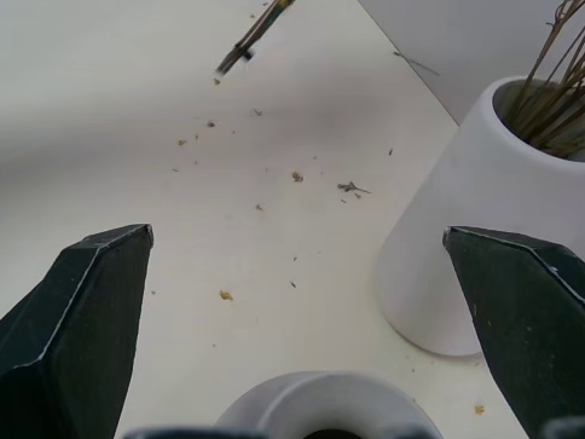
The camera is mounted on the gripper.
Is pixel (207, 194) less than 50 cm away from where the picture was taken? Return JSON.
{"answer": true}
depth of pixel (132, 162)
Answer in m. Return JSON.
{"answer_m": 0.33}
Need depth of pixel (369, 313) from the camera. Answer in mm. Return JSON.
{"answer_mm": 281}
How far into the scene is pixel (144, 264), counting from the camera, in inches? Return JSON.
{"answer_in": 4}
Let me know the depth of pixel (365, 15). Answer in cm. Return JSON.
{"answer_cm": 49}
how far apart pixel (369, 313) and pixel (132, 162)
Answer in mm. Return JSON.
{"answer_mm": 187}
